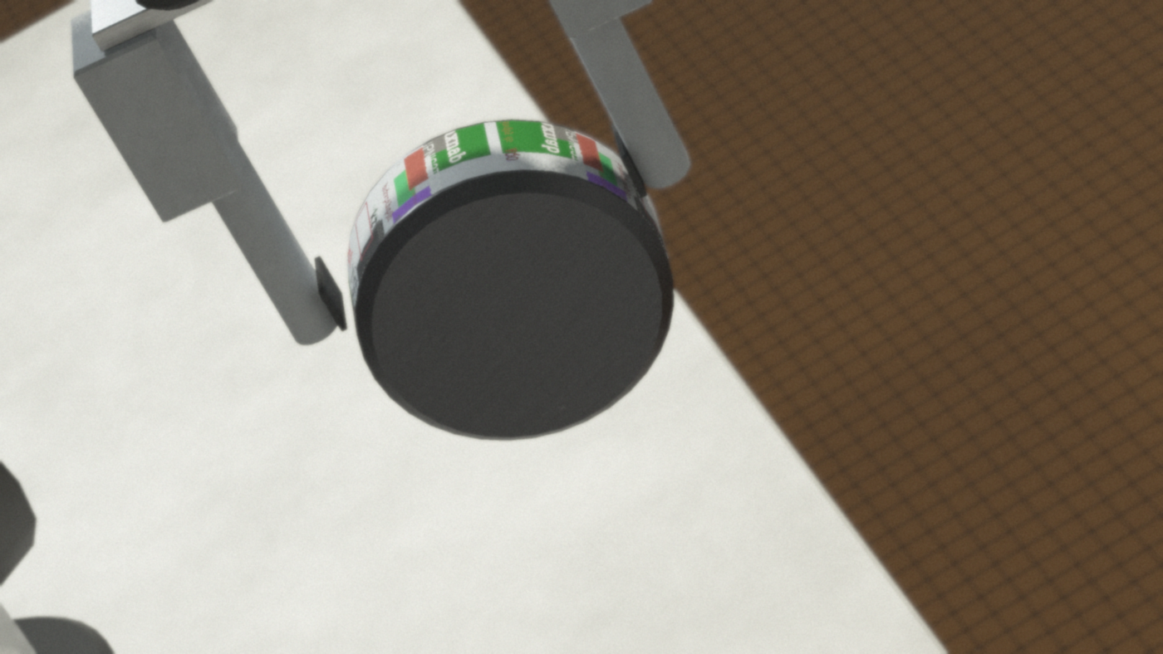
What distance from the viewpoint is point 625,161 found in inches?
37.85

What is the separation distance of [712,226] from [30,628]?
184.5cm

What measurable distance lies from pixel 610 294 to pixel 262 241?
0.303 ft

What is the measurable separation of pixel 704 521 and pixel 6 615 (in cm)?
25.6

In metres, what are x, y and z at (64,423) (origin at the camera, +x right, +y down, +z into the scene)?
(-0.218, 0.041, 1.563)

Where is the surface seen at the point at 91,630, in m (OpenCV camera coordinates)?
(-0.183, 0.113, 1.384)

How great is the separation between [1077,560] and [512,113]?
118.2 centimetres

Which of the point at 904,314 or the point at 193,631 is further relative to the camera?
the point at 904,314

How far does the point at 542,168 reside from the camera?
0.956 meters

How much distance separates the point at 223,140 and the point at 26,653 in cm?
45.6

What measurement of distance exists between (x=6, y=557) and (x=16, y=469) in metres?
0.233

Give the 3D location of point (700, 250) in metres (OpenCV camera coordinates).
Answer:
(0.102, -0.066, 3.182)

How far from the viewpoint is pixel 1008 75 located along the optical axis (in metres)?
3.194

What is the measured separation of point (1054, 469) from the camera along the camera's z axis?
277.8cm

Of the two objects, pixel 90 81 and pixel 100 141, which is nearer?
pixel 90 81

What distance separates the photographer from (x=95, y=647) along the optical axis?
137.1 centimetres

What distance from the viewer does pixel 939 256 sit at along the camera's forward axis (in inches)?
119.57

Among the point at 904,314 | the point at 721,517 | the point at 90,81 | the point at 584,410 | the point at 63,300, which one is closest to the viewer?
the point at 90,81

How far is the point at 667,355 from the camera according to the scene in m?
1.426

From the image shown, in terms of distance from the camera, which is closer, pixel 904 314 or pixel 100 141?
pixel 100 141

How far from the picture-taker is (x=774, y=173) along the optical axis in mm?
3224

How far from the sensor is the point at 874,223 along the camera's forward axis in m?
3.109

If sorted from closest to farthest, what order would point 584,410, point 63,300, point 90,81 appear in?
1. point 90,81
2. point 584,410
3. point 63,300
